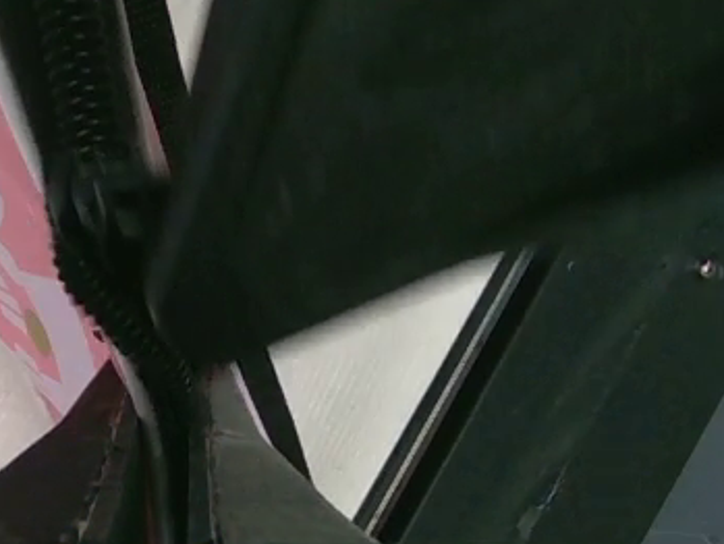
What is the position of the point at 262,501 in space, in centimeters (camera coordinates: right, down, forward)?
(-1.0, 2.2, 8.6)

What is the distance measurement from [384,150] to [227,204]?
0.015 m

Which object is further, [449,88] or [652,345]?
[652,345]

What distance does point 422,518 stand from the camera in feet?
1.274

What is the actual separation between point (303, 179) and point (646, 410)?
391mm

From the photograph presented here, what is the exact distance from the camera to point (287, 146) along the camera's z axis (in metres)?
0.078

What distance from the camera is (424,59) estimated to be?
74mm

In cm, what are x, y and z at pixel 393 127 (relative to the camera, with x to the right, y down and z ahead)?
(0.2, -1.2, 7.8)

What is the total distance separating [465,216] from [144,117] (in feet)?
0.114

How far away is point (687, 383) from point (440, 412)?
5.44 inches

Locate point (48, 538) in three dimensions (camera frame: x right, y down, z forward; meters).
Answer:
(-0.027, 0.023, 0.073)

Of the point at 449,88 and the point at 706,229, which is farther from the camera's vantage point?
the point at 706,229

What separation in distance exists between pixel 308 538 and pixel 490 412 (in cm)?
32.5

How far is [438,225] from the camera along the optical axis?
86 millimetres

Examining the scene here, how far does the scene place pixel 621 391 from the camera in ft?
1.411

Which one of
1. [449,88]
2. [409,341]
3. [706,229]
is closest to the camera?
[449,88]

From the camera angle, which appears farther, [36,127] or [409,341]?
[409,341]

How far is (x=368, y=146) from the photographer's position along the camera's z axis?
79 millimetres

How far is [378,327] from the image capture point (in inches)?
13.92

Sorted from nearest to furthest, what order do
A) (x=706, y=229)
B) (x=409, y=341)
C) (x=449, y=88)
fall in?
(x=449, y=88) → (x=409, y=341) → (x=706, y=229)

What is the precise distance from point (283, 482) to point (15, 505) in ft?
0.087

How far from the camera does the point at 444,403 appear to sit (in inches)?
14.98

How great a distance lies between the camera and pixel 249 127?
0.077 m
